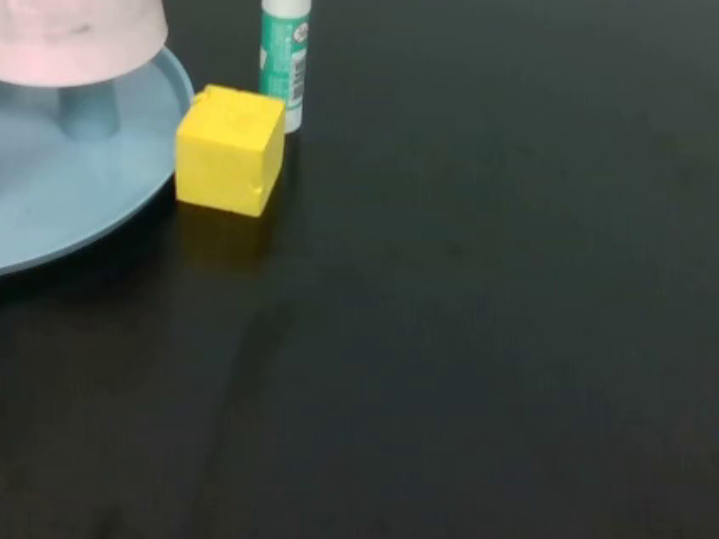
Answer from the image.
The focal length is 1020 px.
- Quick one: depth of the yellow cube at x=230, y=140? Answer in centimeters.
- Depth: 36.6 centimeters.
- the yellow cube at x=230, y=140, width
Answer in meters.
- roughly 0.042 meters
